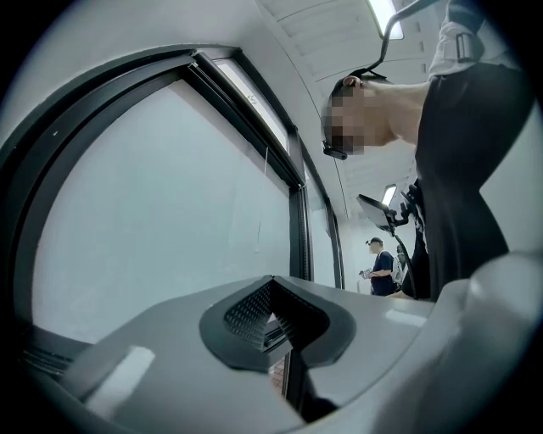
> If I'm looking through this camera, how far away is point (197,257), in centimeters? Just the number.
26.4
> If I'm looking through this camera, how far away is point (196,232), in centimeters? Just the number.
27.6
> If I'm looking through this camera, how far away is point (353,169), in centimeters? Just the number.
167.7
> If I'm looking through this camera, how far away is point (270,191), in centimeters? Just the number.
62.0
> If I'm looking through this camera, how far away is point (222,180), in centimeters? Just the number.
37.8
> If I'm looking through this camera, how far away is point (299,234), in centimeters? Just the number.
70.2
